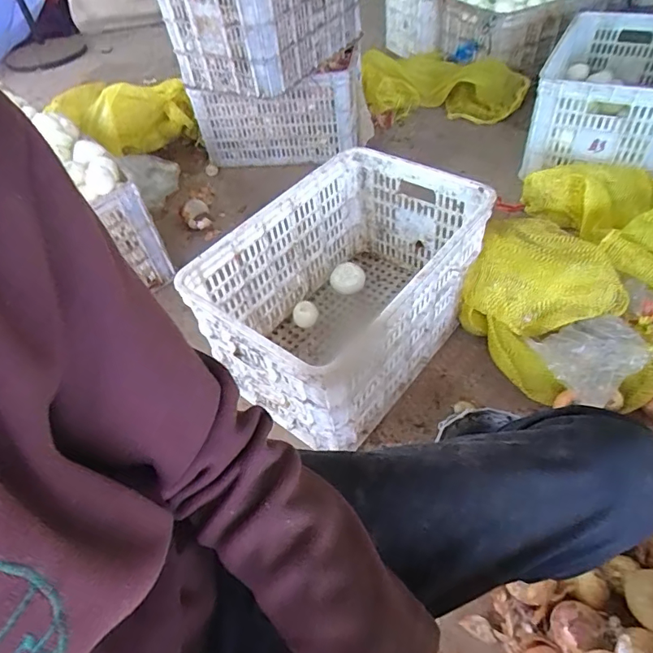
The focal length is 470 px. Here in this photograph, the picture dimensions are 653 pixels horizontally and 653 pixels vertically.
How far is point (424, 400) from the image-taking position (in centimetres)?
91.1

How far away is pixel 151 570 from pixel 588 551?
0.29 metres

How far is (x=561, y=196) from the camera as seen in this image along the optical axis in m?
0.99

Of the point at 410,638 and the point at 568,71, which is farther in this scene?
the point at 568,71

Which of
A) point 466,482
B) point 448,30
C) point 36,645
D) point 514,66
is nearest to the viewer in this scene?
point 36,645

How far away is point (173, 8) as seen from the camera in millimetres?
1208

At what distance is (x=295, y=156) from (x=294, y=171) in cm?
6.9

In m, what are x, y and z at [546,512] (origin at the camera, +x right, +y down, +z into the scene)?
(0.152, 0.129, 0.323)

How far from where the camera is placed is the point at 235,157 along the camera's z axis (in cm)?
150.6

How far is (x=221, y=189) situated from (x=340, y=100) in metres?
0.45

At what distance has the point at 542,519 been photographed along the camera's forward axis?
324mm

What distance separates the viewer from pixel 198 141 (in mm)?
1588

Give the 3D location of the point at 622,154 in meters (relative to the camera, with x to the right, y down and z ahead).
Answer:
(0.675, -0.392, 1.070)

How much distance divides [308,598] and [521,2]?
153.3cm

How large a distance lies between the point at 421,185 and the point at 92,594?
0.89 meters

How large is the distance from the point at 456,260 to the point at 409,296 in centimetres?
15.1

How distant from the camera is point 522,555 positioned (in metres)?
0.33

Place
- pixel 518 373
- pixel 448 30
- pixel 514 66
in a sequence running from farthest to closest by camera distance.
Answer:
pixel 448 30, pixel 514 66, pixel 518 373

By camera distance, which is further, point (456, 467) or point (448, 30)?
point (448, 30)

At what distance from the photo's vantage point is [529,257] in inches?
33.97

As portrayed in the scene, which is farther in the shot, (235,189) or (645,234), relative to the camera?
(235,189)

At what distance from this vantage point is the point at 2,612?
13.7 cm

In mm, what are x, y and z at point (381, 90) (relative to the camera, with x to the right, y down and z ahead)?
(178, -767, 1523)
